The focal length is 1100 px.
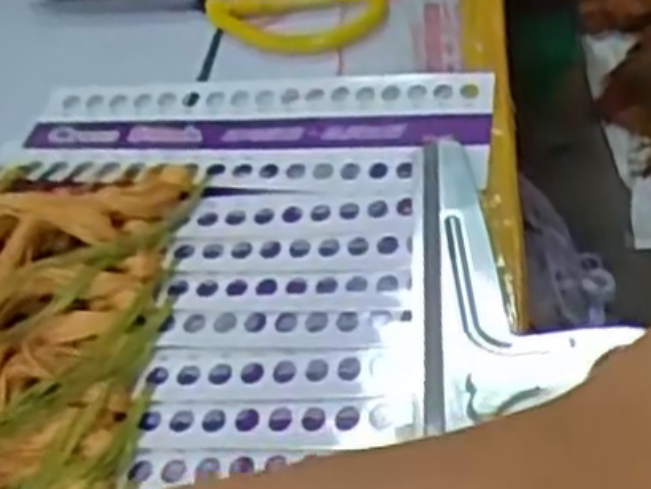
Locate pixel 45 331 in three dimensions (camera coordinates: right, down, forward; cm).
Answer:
(-11.5, 3.6, 46.4)

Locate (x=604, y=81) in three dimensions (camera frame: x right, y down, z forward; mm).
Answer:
(350, -205, 1356)

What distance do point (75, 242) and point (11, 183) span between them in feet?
0.242

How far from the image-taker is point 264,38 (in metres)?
0.626

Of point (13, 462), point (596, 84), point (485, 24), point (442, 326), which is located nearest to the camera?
point (13, 462)

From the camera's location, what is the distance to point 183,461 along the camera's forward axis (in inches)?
17.06

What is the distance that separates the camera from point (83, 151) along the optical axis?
0.566 meters

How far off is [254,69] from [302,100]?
0.047 meters

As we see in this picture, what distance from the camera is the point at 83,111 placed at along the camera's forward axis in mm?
606

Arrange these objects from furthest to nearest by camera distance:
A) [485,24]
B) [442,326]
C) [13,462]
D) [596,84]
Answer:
[596,84], [485,24], [442,326], [13,462]

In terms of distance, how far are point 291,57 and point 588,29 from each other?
0.935m

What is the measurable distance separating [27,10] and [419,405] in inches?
15.05

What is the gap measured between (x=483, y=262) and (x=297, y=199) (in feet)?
0.321

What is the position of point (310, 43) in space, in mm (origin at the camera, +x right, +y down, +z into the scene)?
(-8, -111, 610)

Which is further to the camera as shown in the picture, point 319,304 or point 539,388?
point 319,304

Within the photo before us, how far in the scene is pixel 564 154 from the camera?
1355 mm

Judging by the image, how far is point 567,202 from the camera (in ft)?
4.211

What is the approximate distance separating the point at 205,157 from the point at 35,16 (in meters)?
0.190

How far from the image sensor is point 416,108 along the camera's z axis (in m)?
0.552

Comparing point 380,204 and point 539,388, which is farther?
point 380,204

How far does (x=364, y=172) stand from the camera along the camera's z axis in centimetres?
52.6

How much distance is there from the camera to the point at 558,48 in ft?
4.076

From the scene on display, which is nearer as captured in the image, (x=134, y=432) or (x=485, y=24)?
(x=134, y=432)
